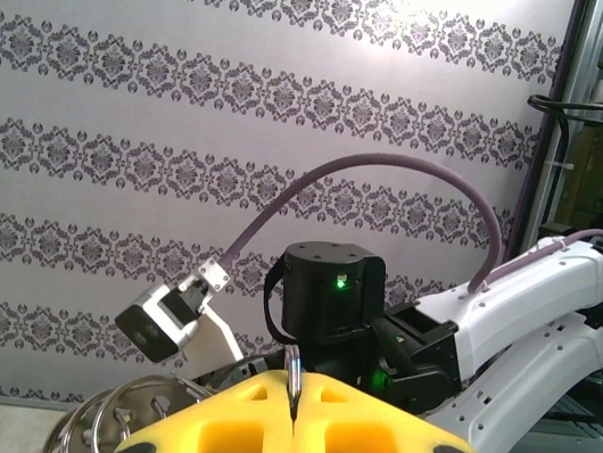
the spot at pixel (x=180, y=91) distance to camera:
24.6 inches.
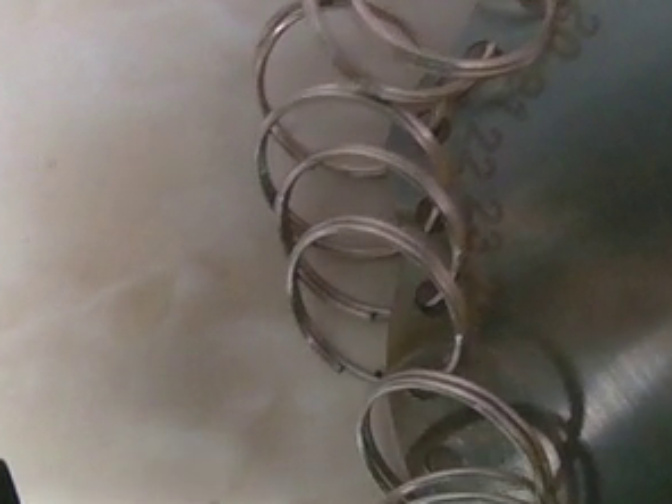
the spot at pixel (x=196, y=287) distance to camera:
4.6 inches.
